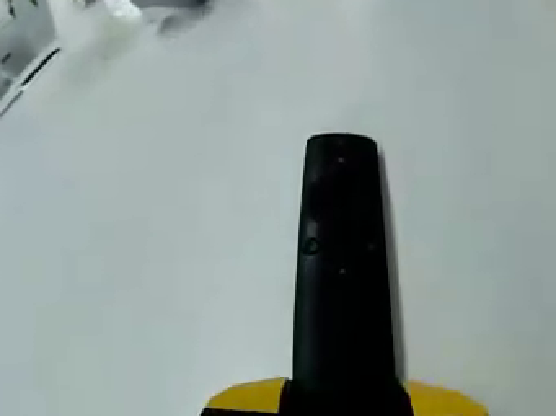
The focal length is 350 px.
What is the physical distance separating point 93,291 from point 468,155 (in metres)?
0.234

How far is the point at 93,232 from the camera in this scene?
0.220 m

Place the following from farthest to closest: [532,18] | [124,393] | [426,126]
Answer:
[532,18] > [426,126] > [124,393]

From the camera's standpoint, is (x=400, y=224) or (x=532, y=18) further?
(x=532, y=18)

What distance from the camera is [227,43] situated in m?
0.306

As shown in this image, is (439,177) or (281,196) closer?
(439,177)

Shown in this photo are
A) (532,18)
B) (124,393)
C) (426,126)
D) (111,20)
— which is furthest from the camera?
(111,20)

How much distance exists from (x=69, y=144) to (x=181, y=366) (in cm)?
27.3

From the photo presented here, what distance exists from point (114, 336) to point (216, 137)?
140mm

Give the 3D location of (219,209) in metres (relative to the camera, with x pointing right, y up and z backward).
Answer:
(-0.033, -0.001, -0.191)

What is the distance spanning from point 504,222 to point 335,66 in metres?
0.162

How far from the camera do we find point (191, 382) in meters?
0.143

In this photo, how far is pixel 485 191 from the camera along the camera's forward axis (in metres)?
0.146

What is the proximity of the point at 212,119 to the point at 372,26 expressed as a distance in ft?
0.499

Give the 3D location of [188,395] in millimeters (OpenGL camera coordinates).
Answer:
(-46, -85, -140)

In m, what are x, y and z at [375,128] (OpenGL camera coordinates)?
(0.055, 0.046, -0.189)

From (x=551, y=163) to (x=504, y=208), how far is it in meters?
0.045

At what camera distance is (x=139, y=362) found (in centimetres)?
15.6

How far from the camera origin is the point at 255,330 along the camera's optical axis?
14.8cm

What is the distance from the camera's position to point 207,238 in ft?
0.601

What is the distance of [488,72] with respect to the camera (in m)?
0.189

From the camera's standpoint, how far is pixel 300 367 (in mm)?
108

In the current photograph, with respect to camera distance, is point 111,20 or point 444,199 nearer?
point 444,199
